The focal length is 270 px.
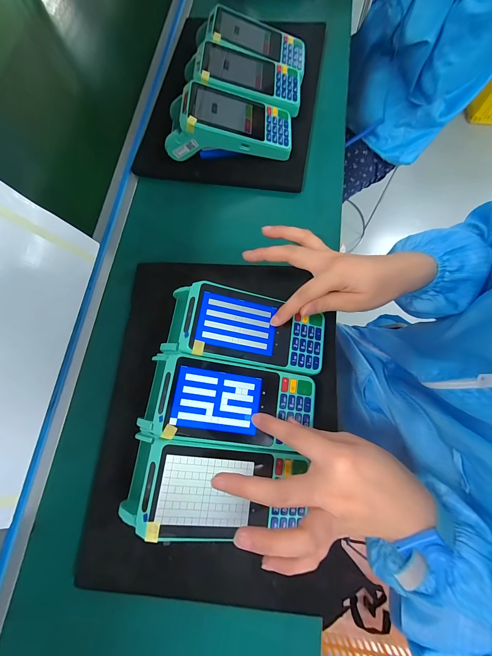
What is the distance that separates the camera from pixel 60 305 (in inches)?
13.89

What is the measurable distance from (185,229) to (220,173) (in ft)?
0.31

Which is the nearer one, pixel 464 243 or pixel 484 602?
pixel 484 602

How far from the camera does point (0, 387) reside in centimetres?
31.3

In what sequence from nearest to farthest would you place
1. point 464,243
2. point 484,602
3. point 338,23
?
point 484,602, point 464,243, point 338,23

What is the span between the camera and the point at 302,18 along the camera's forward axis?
45.4cm

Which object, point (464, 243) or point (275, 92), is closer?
point (464, 243)

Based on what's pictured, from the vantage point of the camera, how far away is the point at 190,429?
0.24 metres

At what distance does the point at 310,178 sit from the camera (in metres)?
0.38

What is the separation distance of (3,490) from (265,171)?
481mm

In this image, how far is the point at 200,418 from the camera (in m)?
0.24

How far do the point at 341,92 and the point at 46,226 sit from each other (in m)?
0.48

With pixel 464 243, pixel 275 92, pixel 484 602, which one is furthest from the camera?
pixel 275 92

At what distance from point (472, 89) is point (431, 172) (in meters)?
1.08

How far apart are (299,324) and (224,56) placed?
38.2cm

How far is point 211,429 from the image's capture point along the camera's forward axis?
0.24 m

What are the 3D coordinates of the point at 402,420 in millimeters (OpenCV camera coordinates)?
(198, 117, 338)

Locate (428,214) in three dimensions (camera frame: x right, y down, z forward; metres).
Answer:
(1.113, -0.695, 1.634)

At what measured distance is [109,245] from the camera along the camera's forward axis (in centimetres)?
36.6

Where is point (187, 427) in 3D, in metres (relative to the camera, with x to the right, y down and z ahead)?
(-0.051, 0.088, 0.236)

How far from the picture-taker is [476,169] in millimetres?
1394

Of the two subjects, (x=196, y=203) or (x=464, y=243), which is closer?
(x=464, y=243)

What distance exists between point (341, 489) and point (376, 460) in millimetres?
39
